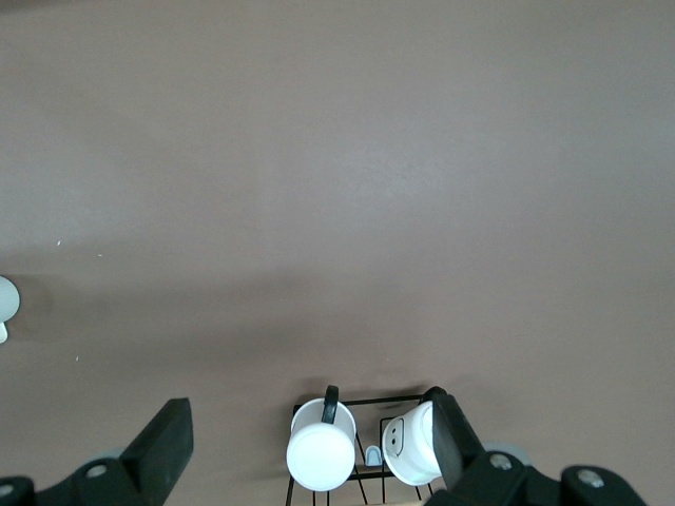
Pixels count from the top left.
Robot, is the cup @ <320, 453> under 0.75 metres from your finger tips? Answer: yes
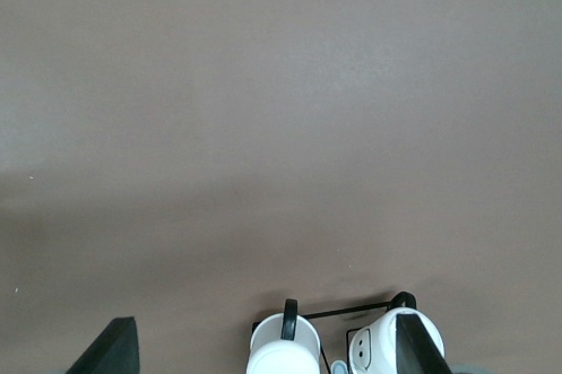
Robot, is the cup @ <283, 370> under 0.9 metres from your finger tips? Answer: yes
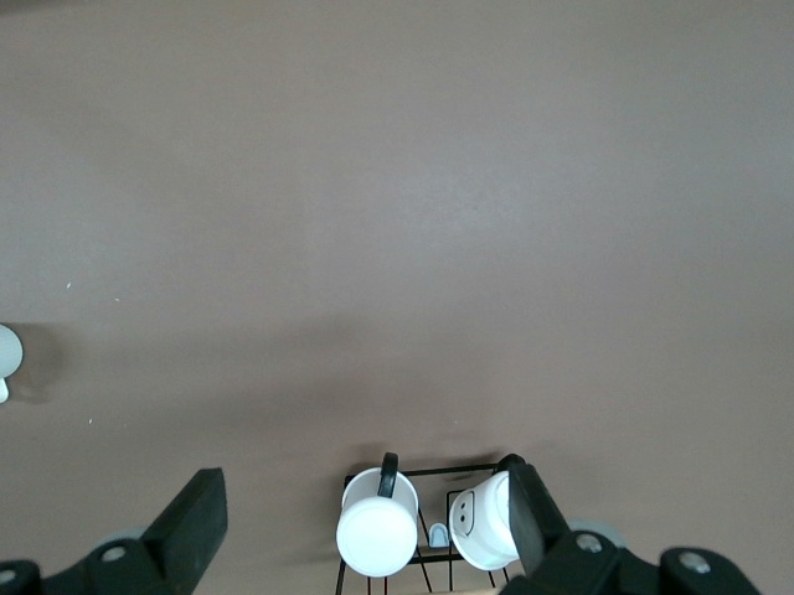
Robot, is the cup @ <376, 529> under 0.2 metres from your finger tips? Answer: no
